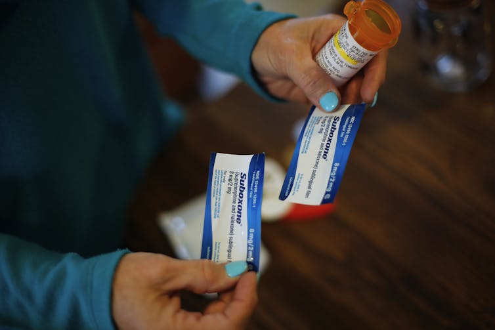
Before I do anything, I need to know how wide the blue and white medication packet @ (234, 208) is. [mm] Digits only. 39
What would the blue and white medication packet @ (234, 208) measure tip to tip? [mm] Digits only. 78
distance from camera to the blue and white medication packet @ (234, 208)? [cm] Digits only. 42.1
